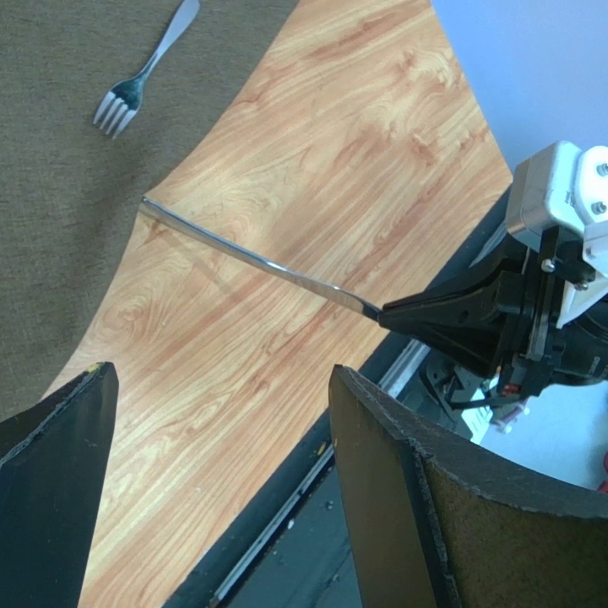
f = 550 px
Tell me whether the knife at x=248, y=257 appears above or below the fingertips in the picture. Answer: Above.
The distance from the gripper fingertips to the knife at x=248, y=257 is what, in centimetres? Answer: Approximately 29.5 centimetres.
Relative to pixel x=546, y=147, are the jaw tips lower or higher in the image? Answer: Lower.
